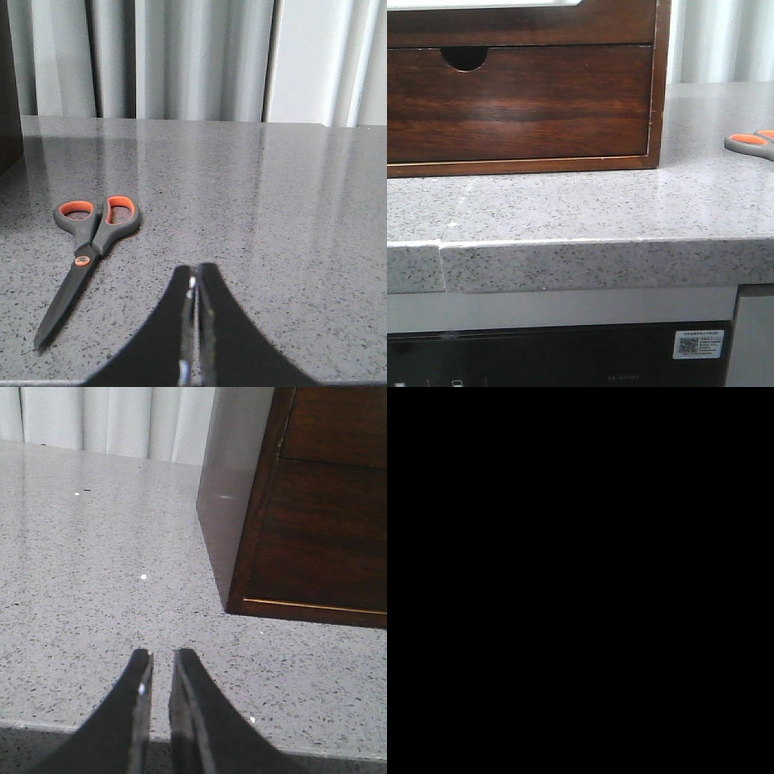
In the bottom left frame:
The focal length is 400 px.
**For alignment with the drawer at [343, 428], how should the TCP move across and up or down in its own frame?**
right 10.8 centimetres / up 6.4 centimetres

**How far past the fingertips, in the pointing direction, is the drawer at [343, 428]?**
about 15.3 centimetres

